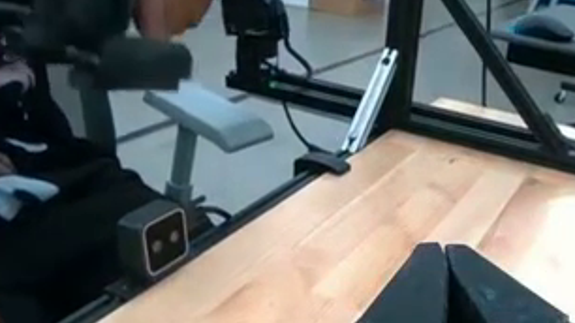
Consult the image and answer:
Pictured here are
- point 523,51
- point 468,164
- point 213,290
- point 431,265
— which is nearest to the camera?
point 431,265

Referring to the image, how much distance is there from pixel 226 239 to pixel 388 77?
0.34 m

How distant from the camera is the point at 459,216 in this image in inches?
23.21

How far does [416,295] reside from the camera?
80 mm

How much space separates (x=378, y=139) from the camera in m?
0.77

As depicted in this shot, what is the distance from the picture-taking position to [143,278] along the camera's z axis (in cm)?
47.0

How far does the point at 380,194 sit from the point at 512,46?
0.66 meters

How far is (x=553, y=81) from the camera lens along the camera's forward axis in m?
1.13

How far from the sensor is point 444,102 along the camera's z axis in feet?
2.91

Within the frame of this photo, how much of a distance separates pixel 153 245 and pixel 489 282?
40.7 centimetres

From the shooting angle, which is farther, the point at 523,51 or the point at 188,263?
the point at 523,51

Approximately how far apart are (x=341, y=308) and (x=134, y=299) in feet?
0.49

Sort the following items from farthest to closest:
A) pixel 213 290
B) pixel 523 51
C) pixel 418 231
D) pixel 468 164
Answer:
pixel 523 51, pixel 468 164, pixel 418 231, pixel 213 290

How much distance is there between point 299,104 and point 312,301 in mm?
467

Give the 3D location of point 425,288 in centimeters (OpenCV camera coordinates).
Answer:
(1.9, 1.8, 8.3)

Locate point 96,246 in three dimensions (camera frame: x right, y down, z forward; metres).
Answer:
(-0.151, 0.070, 0.529)

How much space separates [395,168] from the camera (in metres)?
0.69

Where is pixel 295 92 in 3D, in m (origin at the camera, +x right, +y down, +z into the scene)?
(0.016, -0.099, 0.888)

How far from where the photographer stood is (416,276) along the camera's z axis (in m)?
0.09

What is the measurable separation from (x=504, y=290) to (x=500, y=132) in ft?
2.39

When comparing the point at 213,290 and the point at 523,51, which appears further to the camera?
the point at 523,51

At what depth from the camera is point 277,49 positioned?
0.92m
